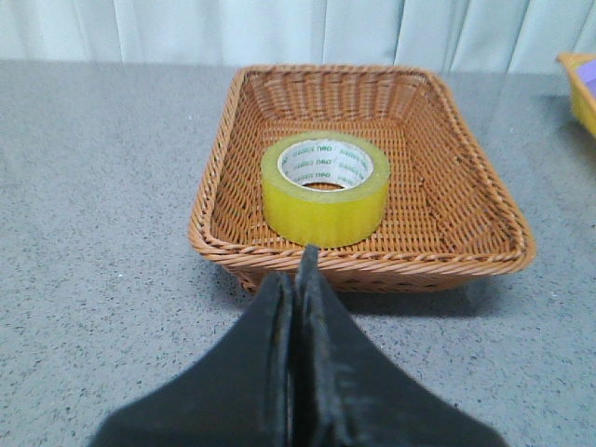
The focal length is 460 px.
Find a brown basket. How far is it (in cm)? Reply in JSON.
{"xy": [452, 228], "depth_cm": 39.5}
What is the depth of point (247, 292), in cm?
35.8
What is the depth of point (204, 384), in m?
0.068
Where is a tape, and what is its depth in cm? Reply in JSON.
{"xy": [336, 218], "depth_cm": 35.9}
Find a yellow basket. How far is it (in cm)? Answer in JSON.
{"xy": [582, 98], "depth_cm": 54.2}
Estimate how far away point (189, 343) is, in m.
0.320
